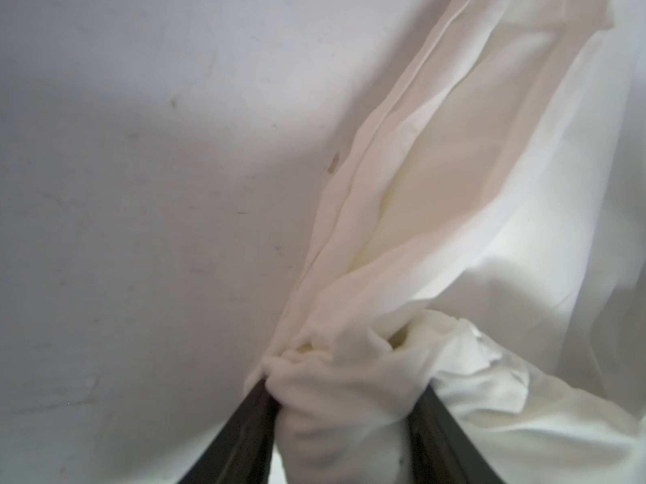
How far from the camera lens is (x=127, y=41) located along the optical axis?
0.07 m

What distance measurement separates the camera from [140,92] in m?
0.07

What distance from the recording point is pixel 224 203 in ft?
0.28

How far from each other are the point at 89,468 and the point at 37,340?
0.128ft

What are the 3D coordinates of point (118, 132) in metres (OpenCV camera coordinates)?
(-0.053, -0.027, 0.075)

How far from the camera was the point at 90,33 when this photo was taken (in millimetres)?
70

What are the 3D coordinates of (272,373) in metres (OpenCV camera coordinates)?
(-0.014, 0.034, 0.077)

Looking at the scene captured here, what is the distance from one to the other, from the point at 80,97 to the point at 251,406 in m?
0.09

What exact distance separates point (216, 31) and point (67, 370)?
0.317 ft

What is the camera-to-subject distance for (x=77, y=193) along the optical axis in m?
0.07

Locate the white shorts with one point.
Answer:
(441, 209)

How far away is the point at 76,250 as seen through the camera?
7.6 centimetres

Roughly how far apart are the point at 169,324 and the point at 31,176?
48 mm

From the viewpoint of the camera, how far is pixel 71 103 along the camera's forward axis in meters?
0.07

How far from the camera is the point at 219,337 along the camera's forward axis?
9.1 cm

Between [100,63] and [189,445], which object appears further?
[189,445]
